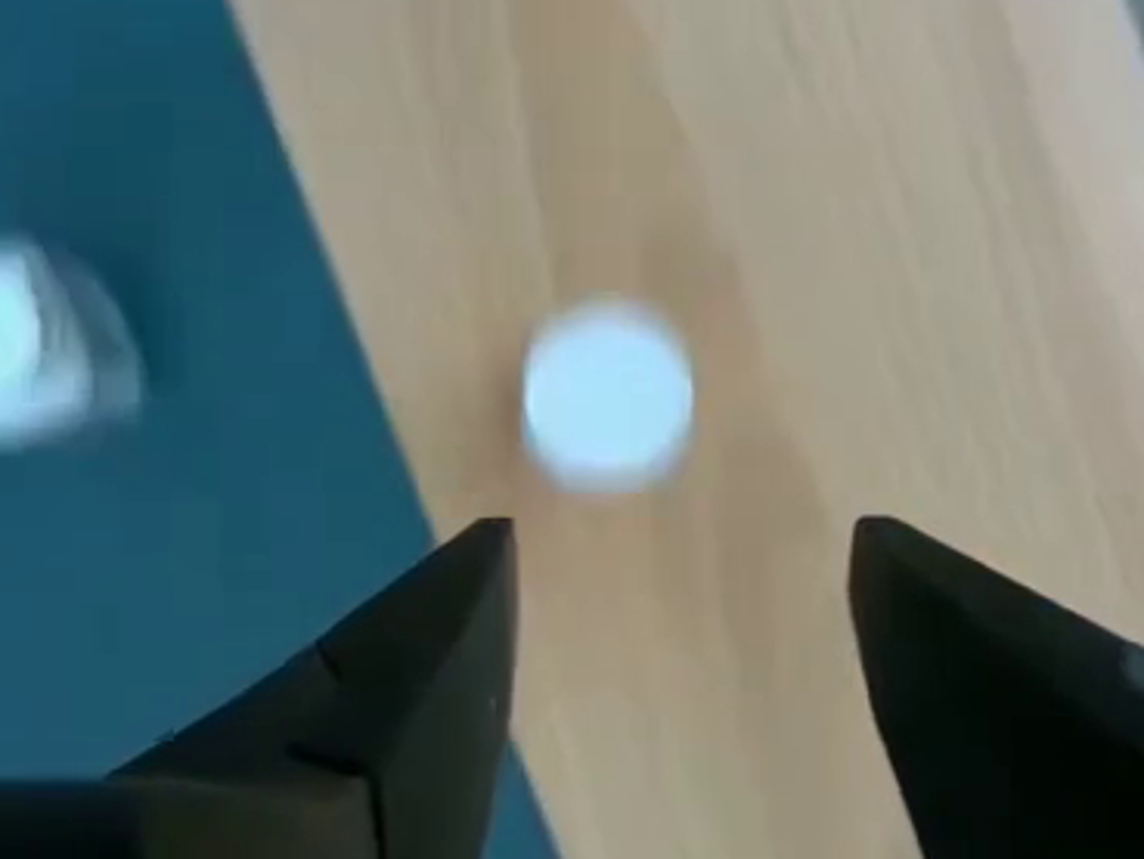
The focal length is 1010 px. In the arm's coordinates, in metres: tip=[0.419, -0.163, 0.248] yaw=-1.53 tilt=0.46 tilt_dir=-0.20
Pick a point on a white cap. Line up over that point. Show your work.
White cap: at (609, 398)
Spot straight below the gripper: (608, 529)
Error right in the image ≈ -0.001 m
Error up in the image ≈ 0.027 m
Image right, in the arm's axes = (cos(yaw), sin(yaw)) = (cos(-1.53), sin(-1.53)) = (0.041, -0.999)
Image up, in the arm's axes = (-sin(yaw), cos(yaw)) = (0.999, 0.041)
Move = error right * image right + error up * image up = -0.001 * (0.041, -0.999) + 0.027 * (0.999, 0.041) = (0.027, 0.002) m
Goal = tip + move = (0.419, -0.163) + (0.027, 0.002) = (0.446, -0.161) m
Distance to move = sqrt(0.027^2 + 0.002^2) = 0.027 m
Lined up already (within 0.02 m)? 0.027 >= 0.02, so no
